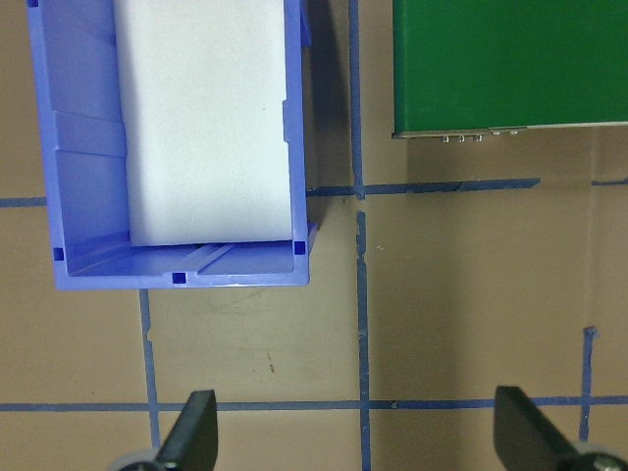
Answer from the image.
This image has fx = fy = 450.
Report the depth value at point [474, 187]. Roughly 46.5 centimeters.
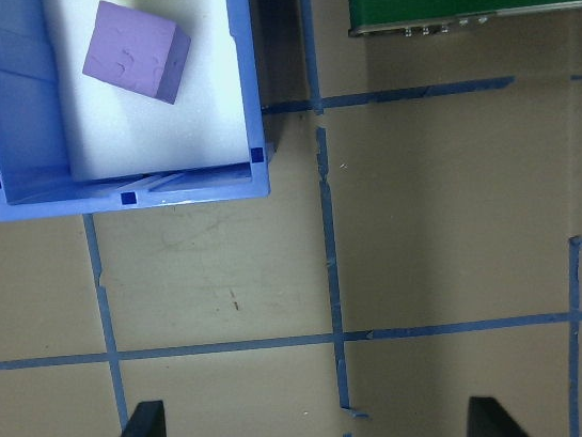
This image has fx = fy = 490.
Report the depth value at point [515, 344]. Roughly 50.9 centimeters.
